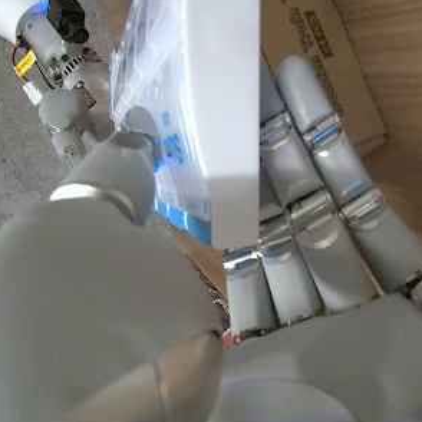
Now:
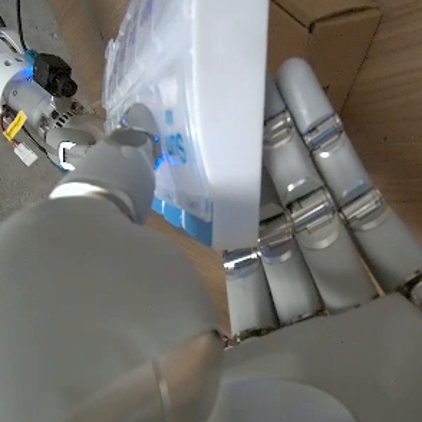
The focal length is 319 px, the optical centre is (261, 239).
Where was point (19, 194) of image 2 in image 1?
[36, 120]
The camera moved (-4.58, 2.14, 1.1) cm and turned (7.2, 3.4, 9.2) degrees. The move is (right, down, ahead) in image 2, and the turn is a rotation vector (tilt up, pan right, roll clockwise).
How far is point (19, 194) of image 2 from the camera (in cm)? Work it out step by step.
Match in image 1: (36, 120)
Lens distortion: small, but non-square pixels can throw off triangulation
Depth ~ 69.7 cm
